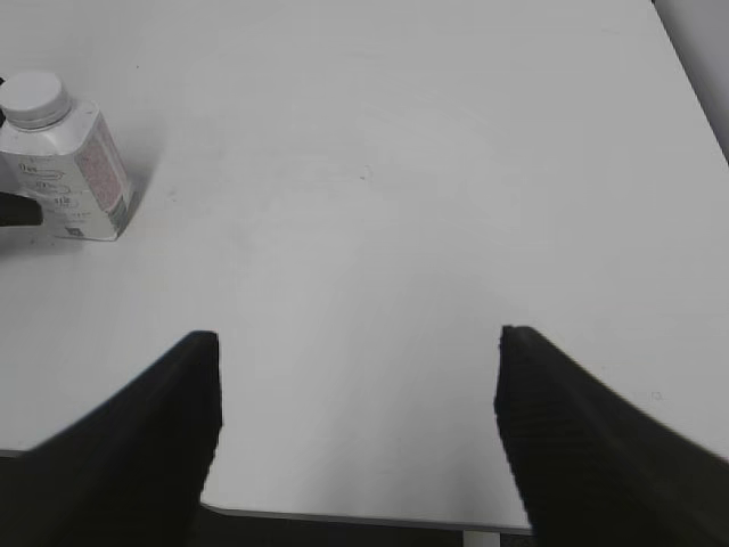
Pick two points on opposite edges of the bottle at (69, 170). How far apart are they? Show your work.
Physical span ≈ 12.9 cm
Opposite edges: (20, 73), (104, 240)
Span in pixels = √((104 - 20)² + (240 - 73)²) = 187 px
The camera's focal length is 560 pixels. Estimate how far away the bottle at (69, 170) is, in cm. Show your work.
Distance from the camera = focal length × physical span / span in pixels = 560 × 12.9 / 187 = 38.6 cm
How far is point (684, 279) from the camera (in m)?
0.423
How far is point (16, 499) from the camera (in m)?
0.064
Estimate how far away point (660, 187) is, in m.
0.479
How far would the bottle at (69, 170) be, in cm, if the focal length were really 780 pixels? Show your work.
Distance from the camera = focal length × physical span / span in pixels = 780 × 12.9 / 187 = 53.8 cm
